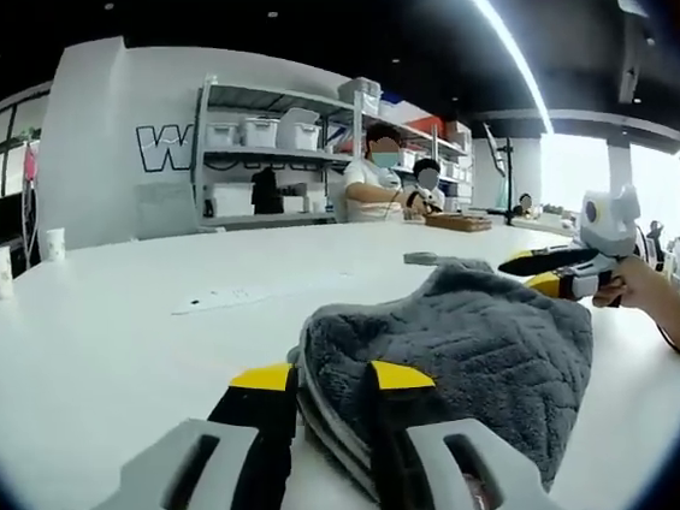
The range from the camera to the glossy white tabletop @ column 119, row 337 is 6.5 inches.
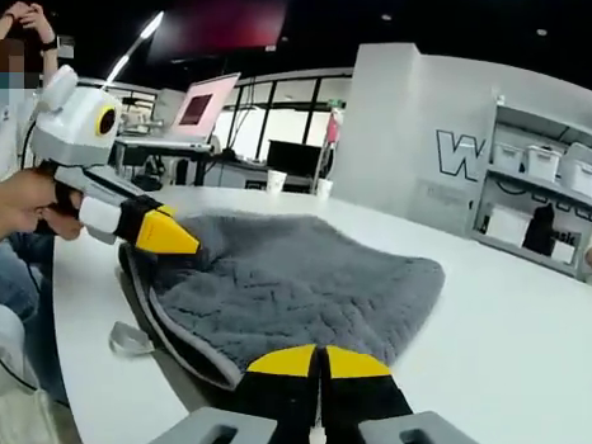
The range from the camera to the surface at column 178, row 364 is 5.5 inches.
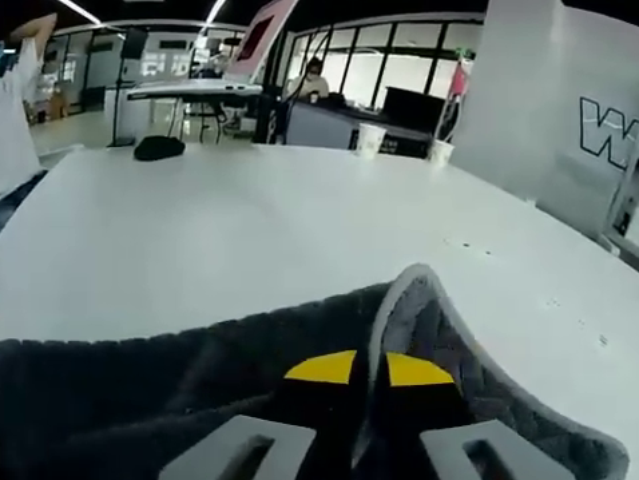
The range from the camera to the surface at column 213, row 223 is 11.1 inches.
